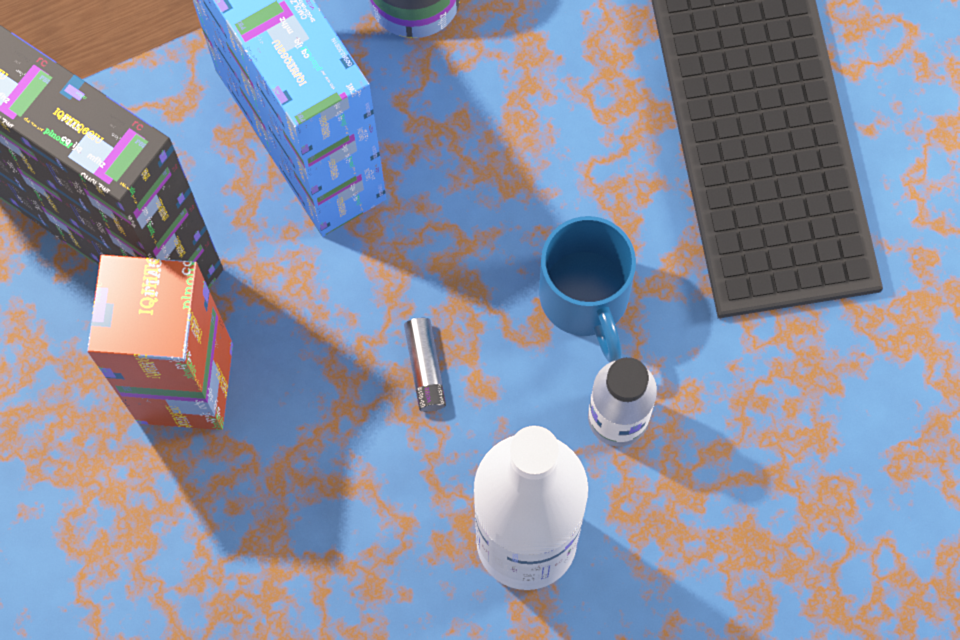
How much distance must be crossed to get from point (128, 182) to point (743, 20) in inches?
22.19

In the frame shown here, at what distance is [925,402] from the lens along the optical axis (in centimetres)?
155.6

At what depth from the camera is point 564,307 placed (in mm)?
1517

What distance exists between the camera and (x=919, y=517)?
1.530 meters

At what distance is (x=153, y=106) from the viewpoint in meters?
1.631

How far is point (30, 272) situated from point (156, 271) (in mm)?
254

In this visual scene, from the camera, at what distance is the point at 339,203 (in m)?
1.554

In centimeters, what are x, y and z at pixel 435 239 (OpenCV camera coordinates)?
(-3.5, -6.4, 159.7)

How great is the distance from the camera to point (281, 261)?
62.69 inches

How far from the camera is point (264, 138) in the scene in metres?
1.586

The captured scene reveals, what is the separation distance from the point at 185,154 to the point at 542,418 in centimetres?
35.8

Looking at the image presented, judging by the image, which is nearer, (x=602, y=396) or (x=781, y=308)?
(x=602, y=396)

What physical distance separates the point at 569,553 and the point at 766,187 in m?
0.347

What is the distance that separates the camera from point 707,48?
1.624m

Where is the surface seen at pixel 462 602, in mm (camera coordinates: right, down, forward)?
(-13, 212, 1514)

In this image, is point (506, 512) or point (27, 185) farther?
point (27, 185)

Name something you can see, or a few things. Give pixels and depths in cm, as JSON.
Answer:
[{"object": "keyboard", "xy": [766, 153], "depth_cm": 159.8}, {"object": "battery", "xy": [424, 364], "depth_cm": 154.6}]

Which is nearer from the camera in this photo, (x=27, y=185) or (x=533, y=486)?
(x=533, y=486)
